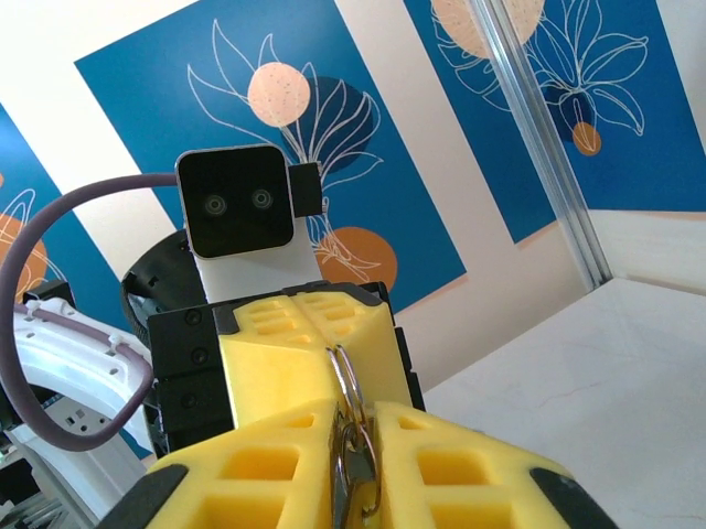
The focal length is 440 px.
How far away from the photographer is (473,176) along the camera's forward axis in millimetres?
791

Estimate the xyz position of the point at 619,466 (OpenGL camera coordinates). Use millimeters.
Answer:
(283, -213, -451)

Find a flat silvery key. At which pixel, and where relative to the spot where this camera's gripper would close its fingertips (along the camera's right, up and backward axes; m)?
[359, 468], offset (0.000, -0.007, 0.007)

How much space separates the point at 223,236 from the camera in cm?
16.9

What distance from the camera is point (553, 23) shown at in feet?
2.143

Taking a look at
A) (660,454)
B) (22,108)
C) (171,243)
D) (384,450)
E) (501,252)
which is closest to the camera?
(384,450)

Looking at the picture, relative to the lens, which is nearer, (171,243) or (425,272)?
(171,243)

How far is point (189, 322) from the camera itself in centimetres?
16.4

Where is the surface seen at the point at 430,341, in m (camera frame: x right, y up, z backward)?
(0.150, -0.144, -0.816)

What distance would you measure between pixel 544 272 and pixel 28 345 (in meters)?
0.810

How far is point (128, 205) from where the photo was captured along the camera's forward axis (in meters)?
0.697

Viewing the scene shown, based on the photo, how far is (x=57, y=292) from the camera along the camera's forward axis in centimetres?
39.1

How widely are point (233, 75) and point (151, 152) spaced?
0.592 feet

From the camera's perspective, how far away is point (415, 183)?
773 mm

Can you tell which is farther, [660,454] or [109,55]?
[109,55]

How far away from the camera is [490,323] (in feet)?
2.740

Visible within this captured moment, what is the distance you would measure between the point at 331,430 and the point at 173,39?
0.759 meters

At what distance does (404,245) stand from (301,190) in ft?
2.014
